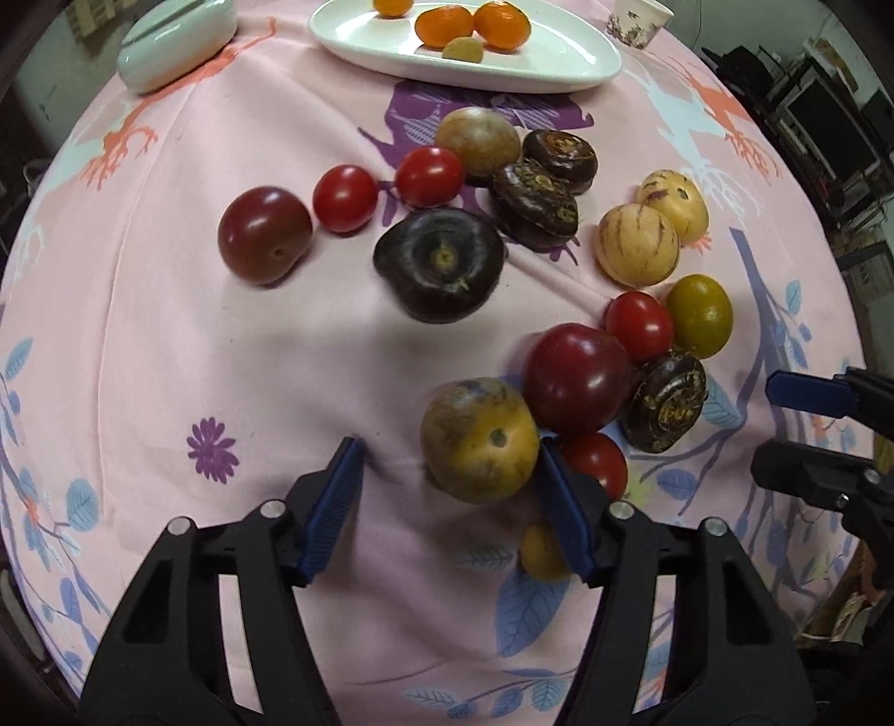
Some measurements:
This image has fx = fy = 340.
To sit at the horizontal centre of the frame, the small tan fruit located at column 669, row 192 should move left.
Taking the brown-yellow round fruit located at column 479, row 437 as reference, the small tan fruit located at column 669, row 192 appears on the right side in the photo.
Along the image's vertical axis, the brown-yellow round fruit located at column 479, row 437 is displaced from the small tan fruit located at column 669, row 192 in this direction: down.
